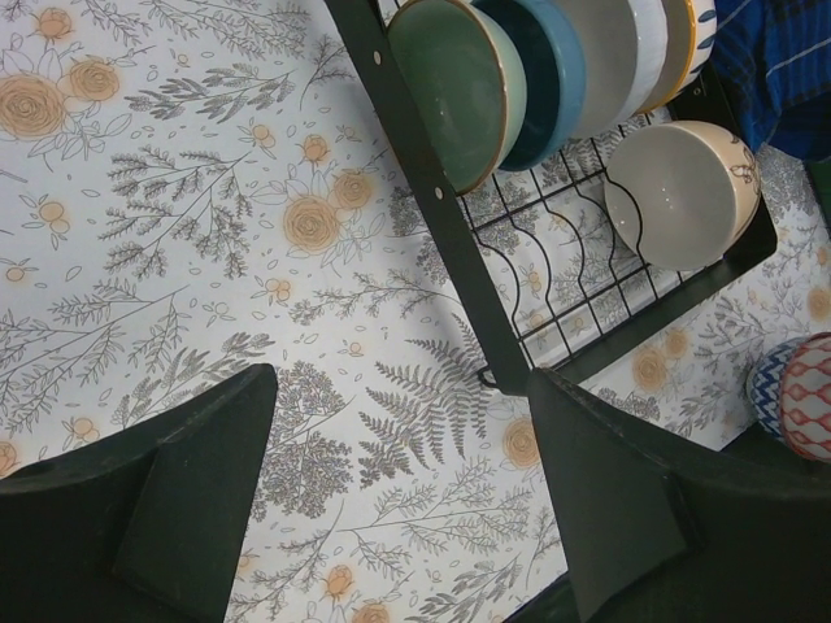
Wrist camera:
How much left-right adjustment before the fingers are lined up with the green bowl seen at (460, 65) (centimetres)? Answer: right 3.4 cm
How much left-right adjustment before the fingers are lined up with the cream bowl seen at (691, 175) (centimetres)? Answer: right 20.8 cm
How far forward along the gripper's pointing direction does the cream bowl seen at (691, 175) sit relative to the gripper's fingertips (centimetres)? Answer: 23.2 cm
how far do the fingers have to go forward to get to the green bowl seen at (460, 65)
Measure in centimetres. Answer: 23.5 cm
